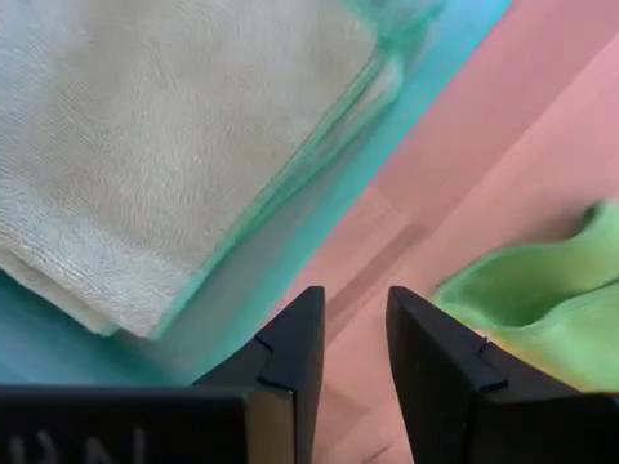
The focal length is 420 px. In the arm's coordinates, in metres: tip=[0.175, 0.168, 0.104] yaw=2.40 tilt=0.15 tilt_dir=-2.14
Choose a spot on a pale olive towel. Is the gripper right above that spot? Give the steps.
Pale olive towel: at (148, 142)
Going straight down, the gripper lands at: (345, 227)
Gap right in the image ≈ -0.094 m
Gap up in the image ≈ 0.046 m
Image right, in the arm's axes = (cos(yaw), sin(yaw)) = (cos(2.40), sin(2.40)) = (-0.737, 0.675)
Image up, in the arm's axes = (-sin(yaw), cos(yaw)) = (-0.675, -0.737)
Move = gap right × image right + gap up × image up = -0.094 × (-0.737, 0.675) + 0.046 × (-0.675, -0.737) = (0.038, -0.097) m
Goal = tip + move = (0.175, 0.168) + (0.038, -0.097) = (0.213, 0.071) m
Length of the move = √(0.038² + (-0.097)²) = 0.104 m
Lined up (within 0.02 m)? 0.104 ≥ 0.02, so no
